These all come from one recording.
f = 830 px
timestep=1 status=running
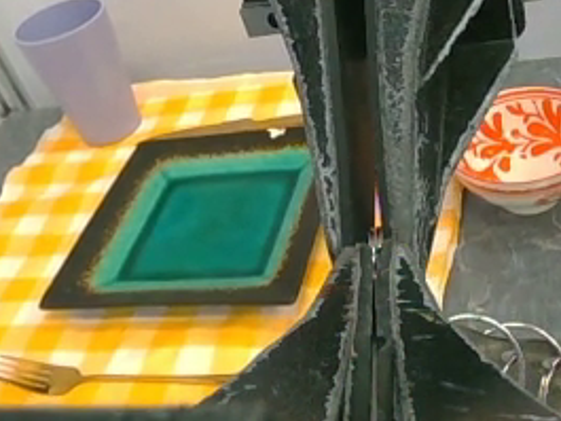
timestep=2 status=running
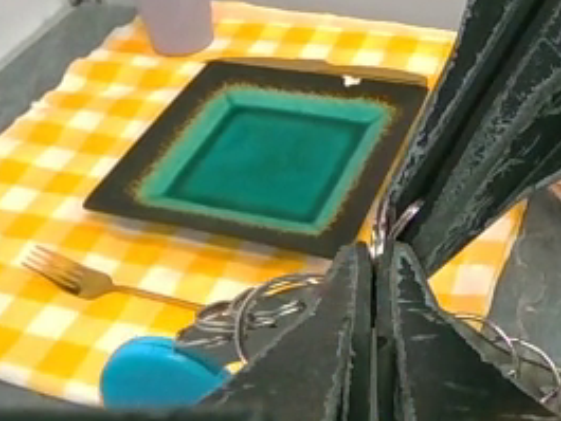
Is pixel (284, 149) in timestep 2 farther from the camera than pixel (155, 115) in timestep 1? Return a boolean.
False

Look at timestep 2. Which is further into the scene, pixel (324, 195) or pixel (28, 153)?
pixel (28, 153)

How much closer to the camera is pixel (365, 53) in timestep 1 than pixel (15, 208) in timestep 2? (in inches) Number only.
19.6

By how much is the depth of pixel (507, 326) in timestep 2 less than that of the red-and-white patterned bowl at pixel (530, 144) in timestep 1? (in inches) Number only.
4.3

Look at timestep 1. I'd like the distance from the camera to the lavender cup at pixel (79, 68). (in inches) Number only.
30.9

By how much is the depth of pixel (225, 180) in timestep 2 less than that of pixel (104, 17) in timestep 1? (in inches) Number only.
5.5

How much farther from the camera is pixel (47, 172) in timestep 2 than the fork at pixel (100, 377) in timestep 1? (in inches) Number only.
3.8

